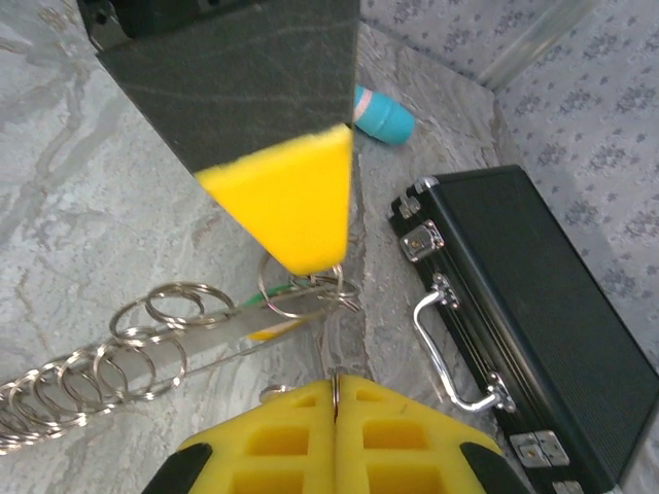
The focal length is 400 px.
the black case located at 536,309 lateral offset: right by 18.3 centimetres
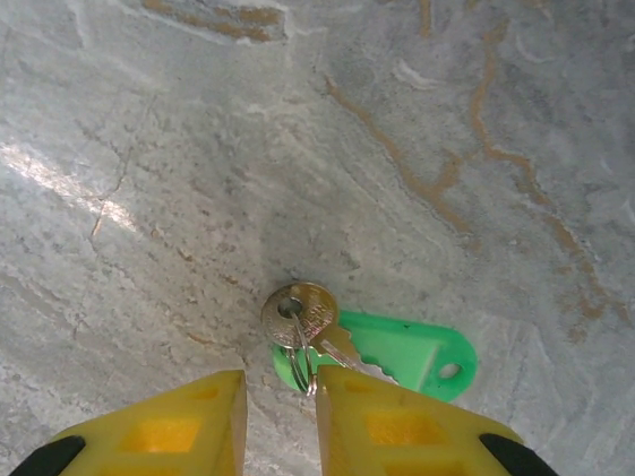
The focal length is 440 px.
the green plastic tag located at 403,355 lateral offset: right by 2.8 centimetres
